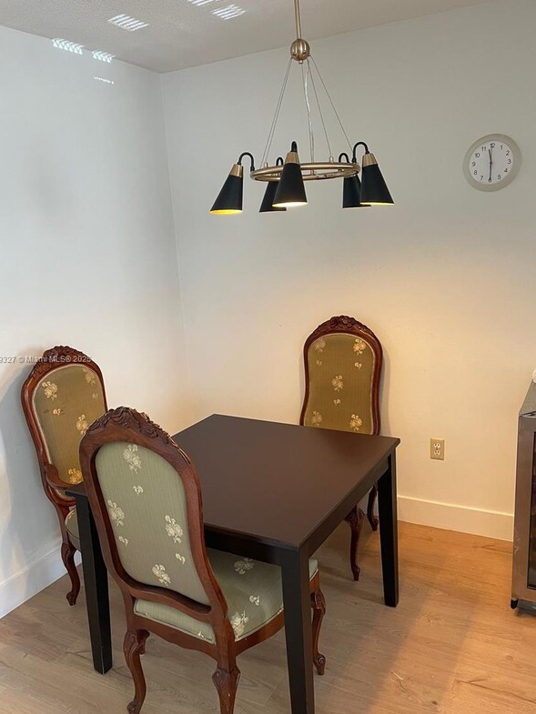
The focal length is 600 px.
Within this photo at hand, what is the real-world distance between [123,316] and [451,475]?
194 cm

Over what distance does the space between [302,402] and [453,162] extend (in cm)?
150

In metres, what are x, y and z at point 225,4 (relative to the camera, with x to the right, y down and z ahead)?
(-0.17, -1.42, 2.43)

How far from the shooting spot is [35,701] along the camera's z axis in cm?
217

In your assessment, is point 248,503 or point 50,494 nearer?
point 248,503

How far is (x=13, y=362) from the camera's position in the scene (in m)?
2.69

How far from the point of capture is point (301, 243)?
3258mm

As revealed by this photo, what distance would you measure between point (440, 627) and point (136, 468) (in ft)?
4.89

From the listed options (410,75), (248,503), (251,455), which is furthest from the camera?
(410,75)

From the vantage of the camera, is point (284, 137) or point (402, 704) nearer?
point (402, 704)

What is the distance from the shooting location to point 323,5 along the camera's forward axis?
8.25 ft

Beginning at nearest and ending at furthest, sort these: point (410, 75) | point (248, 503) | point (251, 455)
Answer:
point (248, 503) < point (251, 455) < point (410, 75)

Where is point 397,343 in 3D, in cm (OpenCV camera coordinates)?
(67, -7, 311)

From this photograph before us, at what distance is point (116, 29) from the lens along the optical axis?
2.66 m

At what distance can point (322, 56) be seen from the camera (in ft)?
9.77

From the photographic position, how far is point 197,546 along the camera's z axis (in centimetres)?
168

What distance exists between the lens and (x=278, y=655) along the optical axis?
7.64 feet

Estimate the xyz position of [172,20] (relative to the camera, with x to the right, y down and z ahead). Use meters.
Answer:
(-0.41, -1.44, 2.59)

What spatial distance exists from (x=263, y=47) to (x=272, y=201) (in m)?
1.57

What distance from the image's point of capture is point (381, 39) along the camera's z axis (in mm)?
2839

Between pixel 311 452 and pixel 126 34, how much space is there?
204 centimetres

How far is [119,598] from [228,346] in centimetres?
154
